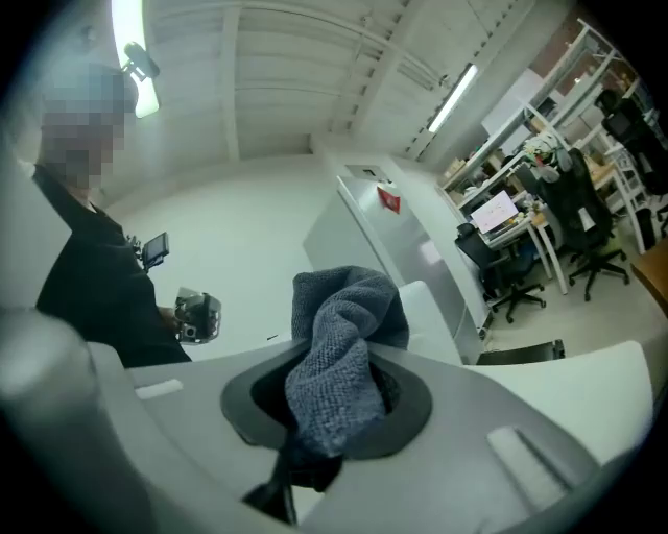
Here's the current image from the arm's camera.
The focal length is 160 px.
Is the spot at <379, 134> in front of the spot at <258, 129>, as seen from the camera?
a. Yes
b. No
b. No
Can you tell how far the spot at <464, 197> is from the camera?
a. 6.2 ft
b. 3.6 ft
c. 1.3 ft
d. 2.1 ft
a. 6.2 ft
The spot at <383, 167> is less than 7 ft from camera, true?
a. No
b. Yes
b. Yes
Which is further into the scene, the spot at <415, 180> or the spot at <282, 200>?
a. the spot at <415, 180>
b. the spot at <282, 200>
a. the spot at <415, 180>
What is the direct line distance between the spot at <415, 180> and the spot at <379, 134>?
a. 2.9 ft
b. 4.3 ft
a. 2.9 ft
what depth is the spot at <400, 272> at
a. 1.6 ft
b. 3.0 ft
a. 1.6 ft
What's the as-the-crow-flies distance from the spot at <400, 272> to the spot at <282, 200>?
a. 2.1 ft
b. 3.7 ft
b. 3.7 ft
